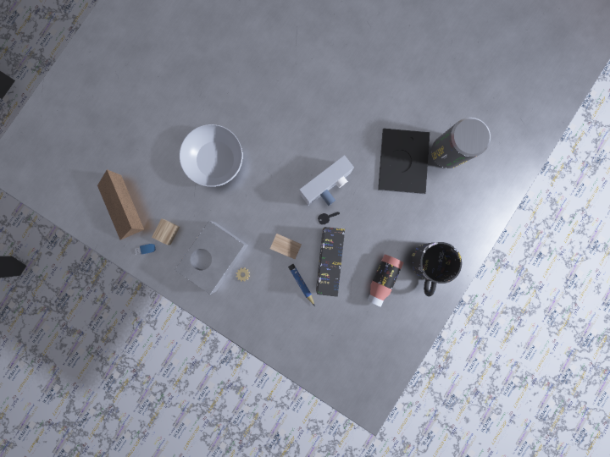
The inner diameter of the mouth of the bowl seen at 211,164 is 0.124 metres.
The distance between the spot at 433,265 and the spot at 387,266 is 0.112 metres.
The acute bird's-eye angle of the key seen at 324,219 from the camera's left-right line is 21°.
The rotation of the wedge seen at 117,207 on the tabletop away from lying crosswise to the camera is 66°.
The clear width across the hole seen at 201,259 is 0.042 metres.
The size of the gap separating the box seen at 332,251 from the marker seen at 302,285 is 0.011 metres.
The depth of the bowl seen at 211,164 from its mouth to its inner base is 0.036 metres.
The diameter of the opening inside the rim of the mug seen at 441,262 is 0.074 metres.
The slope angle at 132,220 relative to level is 88°.
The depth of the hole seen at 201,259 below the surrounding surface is 0.019 metres.
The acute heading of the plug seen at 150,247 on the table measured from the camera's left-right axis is 12°.
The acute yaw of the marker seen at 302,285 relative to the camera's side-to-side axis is 59°.
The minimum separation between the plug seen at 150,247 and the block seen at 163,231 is 0.013 metres.
